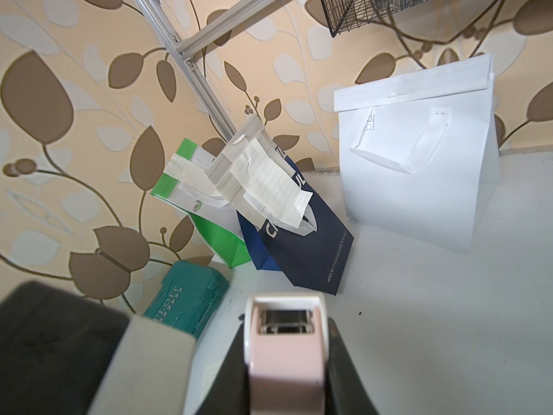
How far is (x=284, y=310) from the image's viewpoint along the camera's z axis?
76 mm

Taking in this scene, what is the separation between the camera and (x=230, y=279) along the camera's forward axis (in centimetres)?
58.3

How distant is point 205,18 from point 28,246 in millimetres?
580

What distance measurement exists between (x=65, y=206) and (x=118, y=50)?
0.352 metres

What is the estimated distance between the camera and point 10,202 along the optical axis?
0.429 metres

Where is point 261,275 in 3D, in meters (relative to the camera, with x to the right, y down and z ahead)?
(-0.033, 0.147, 0.543)

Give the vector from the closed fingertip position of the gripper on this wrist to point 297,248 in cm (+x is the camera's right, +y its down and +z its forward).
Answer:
(3.3, 1.4, 28.7)

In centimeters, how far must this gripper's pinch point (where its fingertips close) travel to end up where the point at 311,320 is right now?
2.7

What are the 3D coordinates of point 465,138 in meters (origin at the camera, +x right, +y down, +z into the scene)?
(0.253, -0.086, 0.303)

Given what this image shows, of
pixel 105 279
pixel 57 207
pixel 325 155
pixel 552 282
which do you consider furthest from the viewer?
pixel 325 155

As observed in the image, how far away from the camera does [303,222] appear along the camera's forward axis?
15.25 inches

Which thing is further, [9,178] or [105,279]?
[105,279]

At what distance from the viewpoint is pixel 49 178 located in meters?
0.466

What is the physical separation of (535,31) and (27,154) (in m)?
0.886

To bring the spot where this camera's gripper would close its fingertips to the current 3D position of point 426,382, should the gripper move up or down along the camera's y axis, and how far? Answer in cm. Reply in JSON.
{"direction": "down", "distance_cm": 16.1}

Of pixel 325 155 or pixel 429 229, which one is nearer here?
pixel 429 229

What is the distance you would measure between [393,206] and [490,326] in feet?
0.655

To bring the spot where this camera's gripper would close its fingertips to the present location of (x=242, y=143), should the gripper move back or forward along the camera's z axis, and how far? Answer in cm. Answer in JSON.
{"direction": "forward", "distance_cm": 28.4}

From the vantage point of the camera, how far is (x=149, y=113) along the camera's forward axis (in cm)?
60.1

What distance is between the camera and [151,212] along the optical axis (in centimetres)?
61.0

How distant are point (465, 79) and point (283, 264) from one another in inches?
14.03

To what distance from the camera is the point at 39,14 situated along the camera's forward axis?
1.471 feet

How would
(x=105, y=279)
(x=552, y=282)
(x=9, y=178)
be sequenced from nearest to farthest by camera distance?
1. (x=552, y=282)
2. (x=9, y=178)
3. (x=105, y=279)

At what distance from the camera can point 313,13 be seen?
17.72 inches

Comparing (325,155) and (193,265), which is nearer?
(193,265)

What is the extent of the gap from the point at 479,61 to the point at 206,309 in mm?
602

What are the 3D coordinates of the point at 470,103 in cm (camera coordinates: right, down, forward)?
(24.9, -12.4, 28.9)
